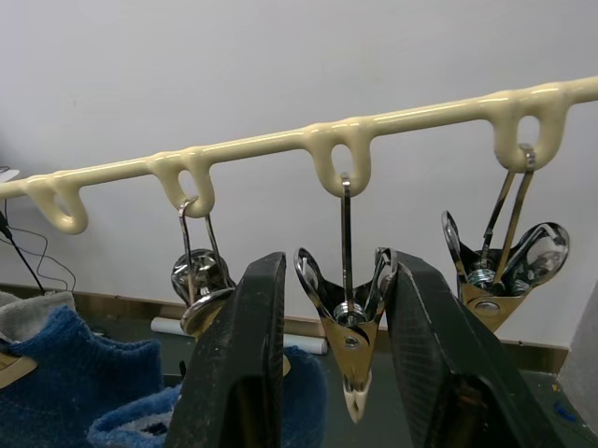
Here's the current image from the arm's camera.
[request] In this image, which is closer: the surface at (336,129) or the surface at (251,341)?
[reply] the surface at (251,341)
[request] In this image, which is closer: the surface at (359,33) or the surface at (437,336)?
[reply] the surface at (437,336)
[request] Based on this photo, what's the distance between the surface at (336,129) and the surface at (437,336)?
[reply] approximately 63 mm
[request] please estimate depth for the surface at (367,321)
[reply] approximately 106 mm
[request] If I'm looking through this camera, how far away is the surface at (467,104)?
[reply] approximately 105 mm
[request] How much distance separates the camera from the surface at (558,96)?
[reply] approximately 101 mm
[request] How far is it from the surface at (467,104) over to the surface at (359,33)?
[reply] approximately 657 mm
